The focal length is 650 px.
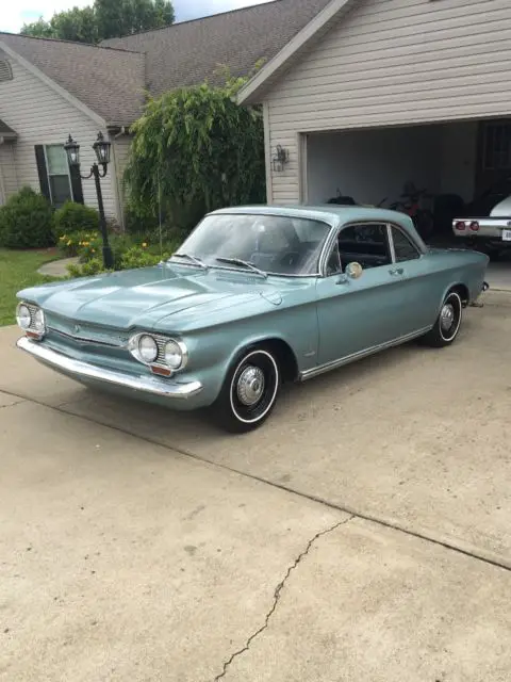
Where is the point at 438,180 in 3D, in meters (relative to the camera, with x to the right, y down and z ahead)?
(4.70, -4.12, 16.77)

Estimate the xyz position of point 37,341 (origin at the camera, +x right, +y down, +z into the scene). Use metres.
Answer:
(-1.68, 0.00, 5.02)

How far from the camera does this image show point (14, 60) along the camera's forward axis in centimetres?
1752

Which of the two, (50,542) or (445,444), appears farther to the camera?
(445,444)

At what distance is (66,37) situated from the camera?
143 ft

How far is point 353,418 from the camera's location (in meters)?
4.89

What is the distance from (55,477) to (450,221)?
13.5 meters

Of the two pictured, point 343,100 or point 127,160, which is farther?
point 127,160

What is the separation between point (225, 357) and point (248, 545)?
4.37ft

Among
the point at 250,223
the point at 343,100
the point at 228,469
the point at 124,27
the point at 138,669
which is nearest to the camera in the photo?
the point at 138,669

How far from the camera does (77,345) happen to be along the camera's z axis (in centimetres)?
463

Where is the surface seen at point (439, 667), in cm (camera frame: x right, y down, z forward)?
(69, 123, 246)

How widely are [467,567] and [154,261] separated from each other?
7515 mm

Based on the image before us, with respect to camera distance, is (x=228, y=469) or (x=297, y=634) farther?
(x=228, y=469)

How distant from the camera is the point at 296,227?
17.4 feet

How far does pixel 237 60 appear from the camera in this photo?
16.9 meters

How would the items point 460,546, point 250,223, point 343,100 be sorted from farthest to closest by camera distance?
point 343,100 > point 250,223 > point 460,546

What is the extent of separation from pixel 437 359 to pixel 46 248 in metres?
12.3

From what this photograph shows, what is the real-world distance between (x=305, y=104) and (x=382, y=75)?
1499 millimetres

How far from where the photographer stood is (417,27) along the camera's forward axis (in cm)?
938

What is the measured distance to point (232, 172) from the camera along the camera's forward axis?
525 inches

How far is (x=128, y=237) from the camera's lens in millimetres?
15156

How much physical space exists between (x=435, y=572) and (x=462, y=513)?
1.90 feet
